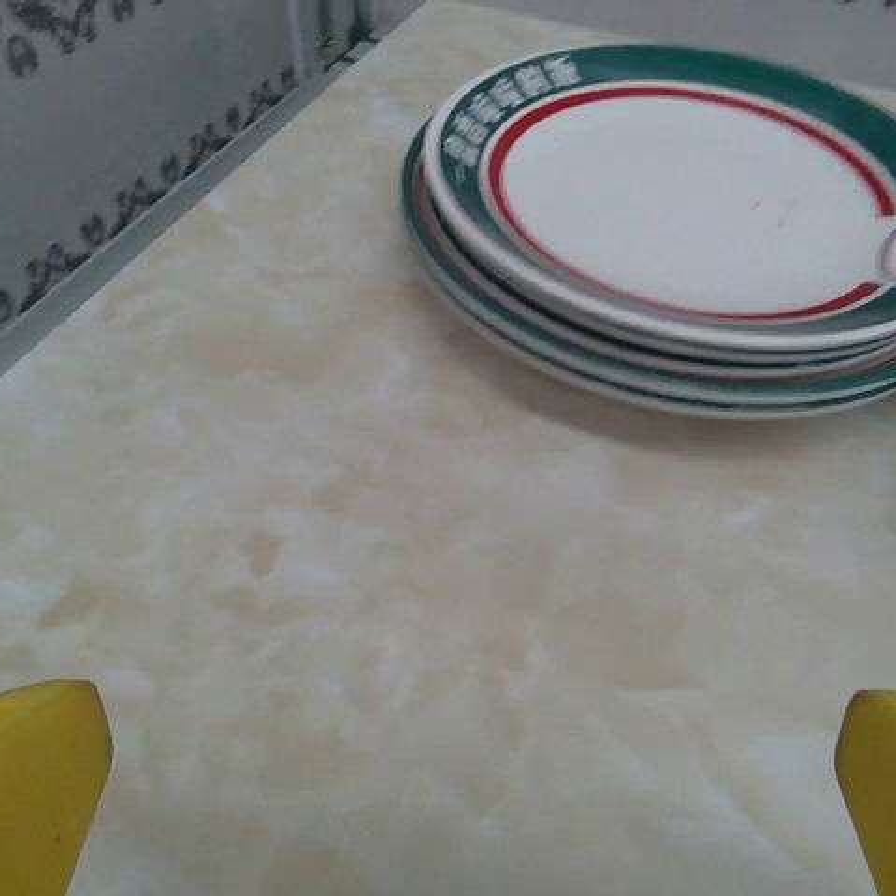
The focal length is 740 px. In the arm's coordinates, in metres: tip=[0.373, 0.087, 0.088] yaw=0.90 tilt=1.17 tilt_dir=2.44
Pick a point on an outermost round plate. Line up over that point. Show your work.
Outermost round plate: pixel (709, 197)
Going straight down, the gripper lands at: (441, 861)
Gap right in the picture ≈ 0.086 m
Gap up in the picture ≈ 0.202 m
Picture right, in the arm's axes = (cos(yaw), sin(yaw)) = (cos(0.90), sin(0.90)) = (0.622, 0.783)
Picture up, in the arm's axes = (-sin(yaw), cos(yaw)) = (-0.783, 0.622)
Move = gap right × picture right + gap up × picture up = 0.086 × (0.622, 0.783) + 0.202 × (-0.783, 0.622) = (-0.105, 0.193) m
Target = tip + move = (0.373, 0.087) + (-0.105, 0.193) = (0.268, 0.280) m
Length of the move = √((-0.105)² + 0.193²) = 0.220 m
Lined up before moving (within 0.02 m)? 0.220 ≥ 0.02, so no
